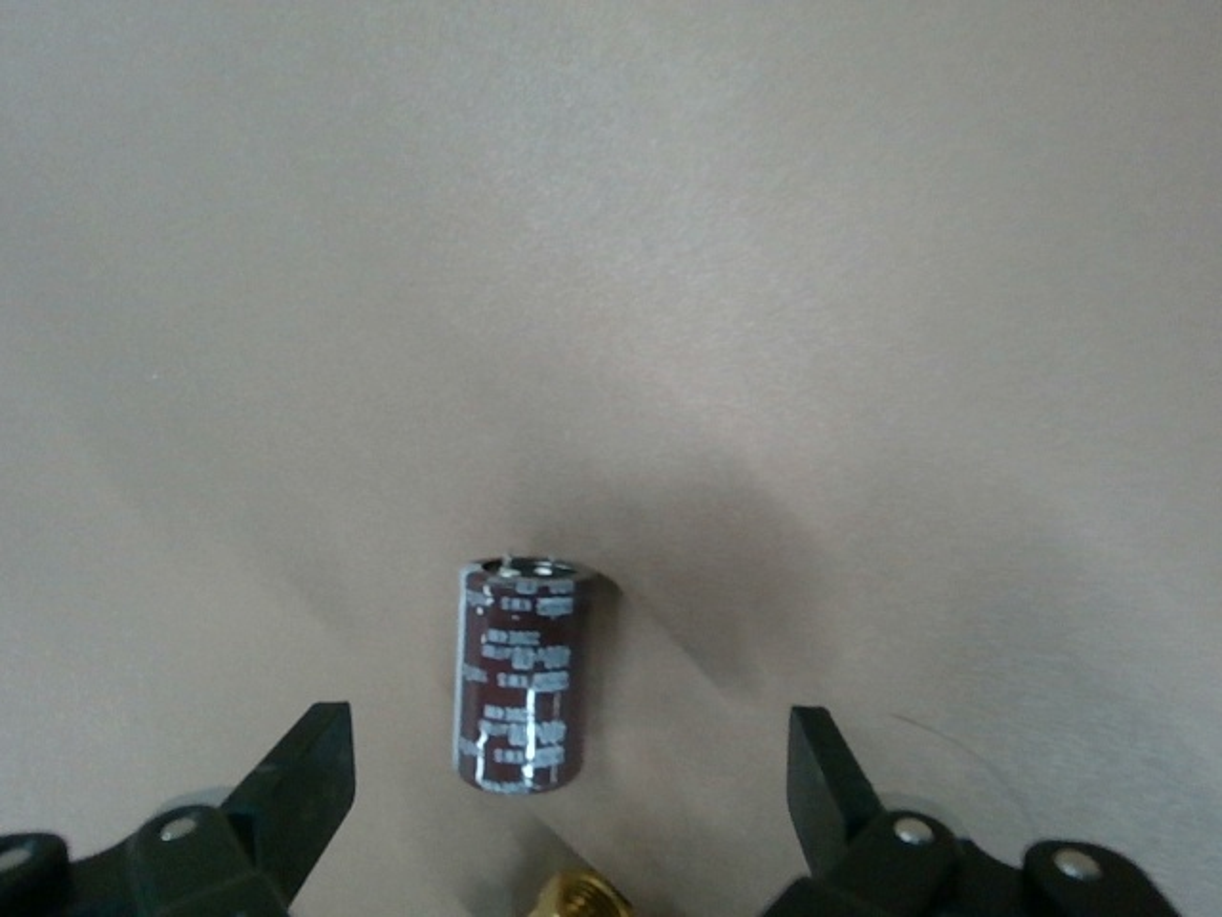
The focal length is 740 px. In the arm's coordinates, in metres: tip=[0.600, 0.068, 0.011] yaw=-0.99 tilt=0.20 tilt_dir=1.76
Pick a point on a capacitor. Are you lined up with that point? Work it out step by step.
Capacitor: at (524, 606)
Spot straight below the gripper: (570, 746)
Gap right in the image ≈ -0.007 m
Gap up in the image ≈ 0.033 m
Image right, in the arm's axes = (cos(yaw), sin(yaw)) = (cos(-0.99), sin(-0.99)) = (0.549, -0.836)
Image up, in the arm's axes = (-sin(yaw), cos(yaw)) = (0.836, 0.549)
Move = gap right * image right + gap up * image up = -0.007 * (0.549, -0.836) + 0.033 * (0.836, 0.549) = (0.024, 0.024) m
Target = tip + move = (0.600, 0.068) + (0.024, 0.024) = (0.624, 0.092) m
Distance to move = sqrt(0.024^2 + 0.024^2) = 0.034 m
Lined up (within 0.02 m)? 0.034 >= 0.02, so no
